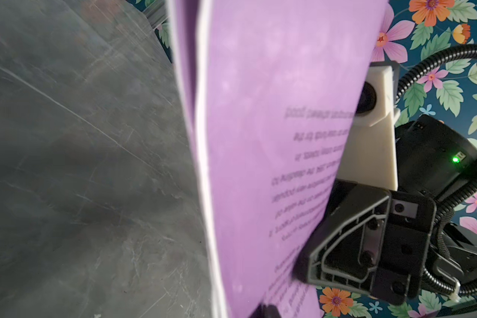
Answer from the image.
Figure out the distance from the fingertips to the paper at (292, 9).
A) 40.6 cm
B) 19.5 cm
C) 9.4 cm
C) 9.4 cm
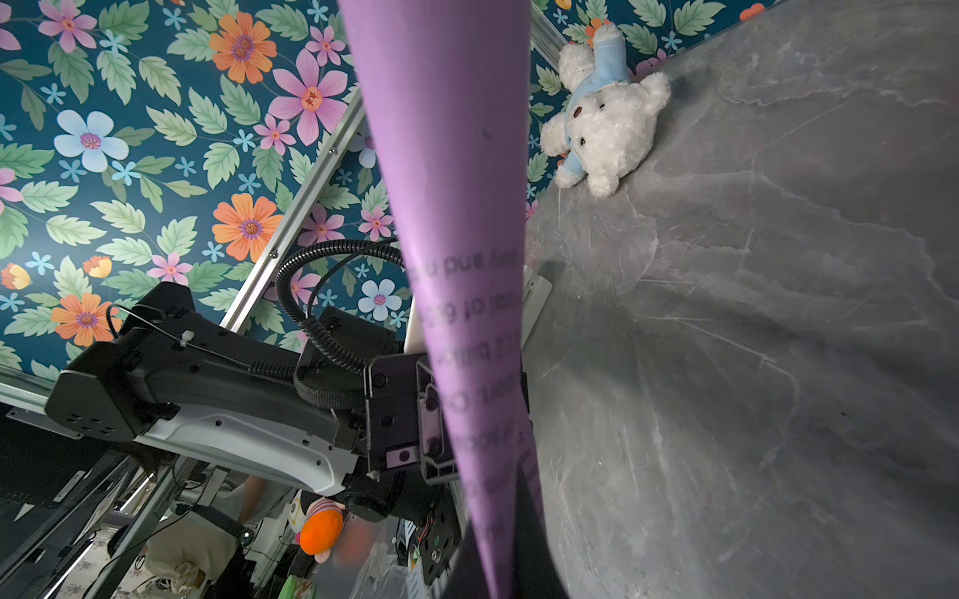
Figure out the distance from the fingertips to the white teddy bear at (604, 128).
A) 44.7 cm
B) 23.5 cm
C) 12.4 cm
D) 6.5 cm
A) 44.7 cm
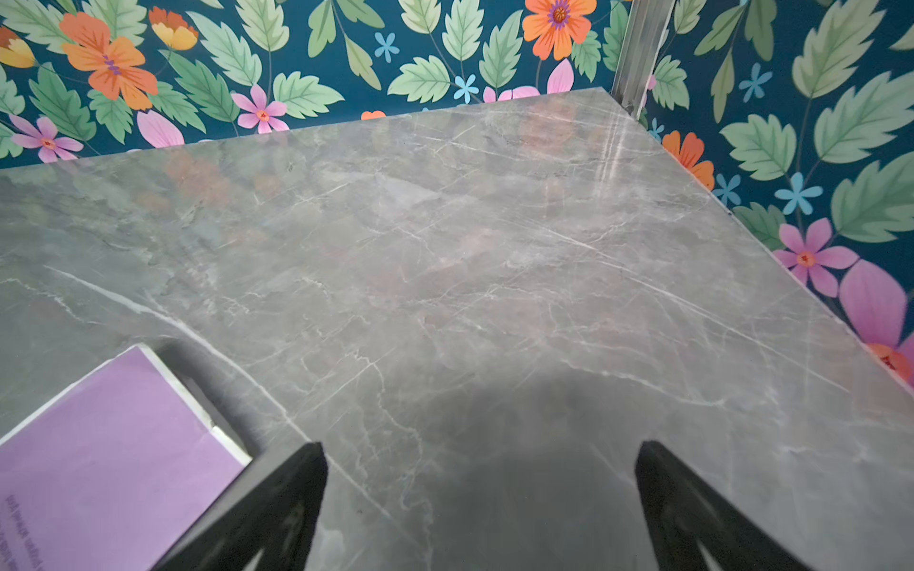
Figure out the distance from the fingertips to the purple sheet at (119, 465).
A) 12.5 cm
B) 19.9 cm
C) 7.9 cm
B) 19.9 cm
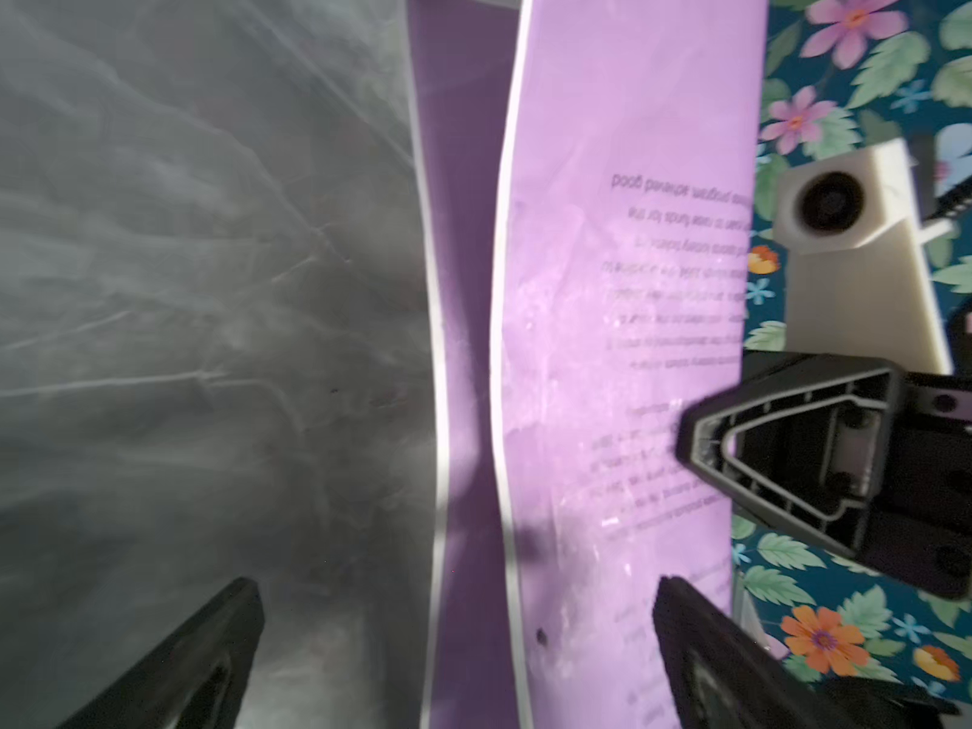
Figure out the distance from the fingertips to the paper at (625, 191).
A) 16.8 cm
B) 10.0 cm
B) 10.0 cm
